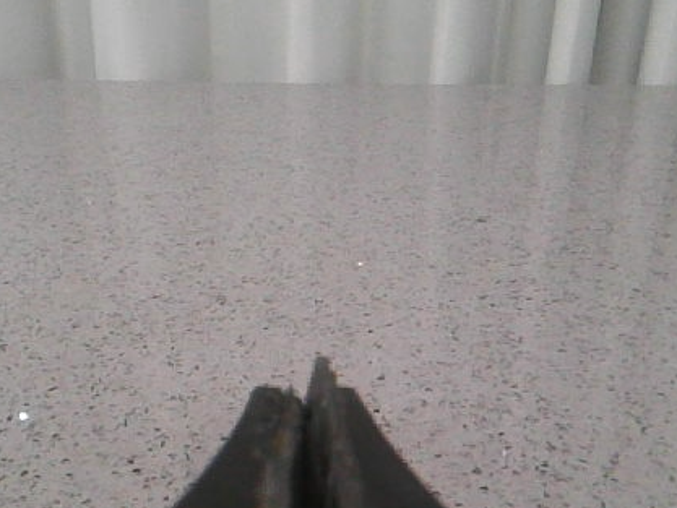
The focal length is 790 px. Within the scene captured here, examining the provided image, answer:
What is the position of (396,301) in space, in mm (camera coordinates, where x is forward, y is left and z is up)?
(329, -24, -19)

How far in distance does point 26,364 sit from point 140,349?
39 millimetres

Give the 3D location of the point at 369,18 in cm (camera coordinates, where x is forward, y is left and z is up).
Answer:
(71.3, -2.7, 20.9)

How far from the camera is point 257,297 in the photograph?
1.076ft

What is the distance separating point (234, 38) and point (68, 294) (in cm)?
43.9

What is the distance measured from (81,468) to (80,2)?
56.8 cm

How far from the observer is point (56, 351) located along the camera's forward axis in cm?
28.6

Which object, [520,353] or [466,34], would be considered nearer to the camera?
[520,353]

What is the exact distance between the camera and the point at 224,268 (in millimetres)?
353

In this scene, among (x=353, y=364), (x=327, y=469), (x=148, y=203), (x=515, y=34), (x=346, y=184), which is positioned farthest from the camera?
(x=515, y=34)

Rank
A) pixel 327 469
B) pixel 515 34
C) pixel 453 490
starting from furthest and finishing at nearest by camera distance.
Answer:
pixel 515 34 → pixel 453 490 → pixel 327 469

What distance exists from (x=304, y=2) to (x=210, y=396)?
1.651 ft

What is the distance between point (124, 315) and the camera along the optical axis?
0.313 metres

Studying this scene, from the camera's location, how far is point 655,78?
0.732 m

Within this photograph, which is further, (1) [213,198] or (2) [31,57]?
(2) [31,57]

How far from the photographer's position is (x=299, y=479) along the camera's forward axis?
4.07 inches

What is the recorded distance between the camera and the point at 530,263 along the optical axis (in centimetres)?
36.4

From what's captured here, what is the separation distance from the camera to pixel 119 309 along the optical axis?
1.039 feet

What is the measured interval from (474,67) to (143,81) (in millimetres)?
297

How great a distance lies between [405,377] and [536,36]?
0.528 m

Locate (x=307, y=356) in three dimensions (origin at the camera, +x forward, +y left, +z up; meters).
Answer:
(0.288, 0.011, -0.037)

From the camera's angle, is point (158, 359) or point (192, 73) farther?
point (192, 73)

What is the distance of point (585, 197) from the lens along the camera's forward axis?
446 mm
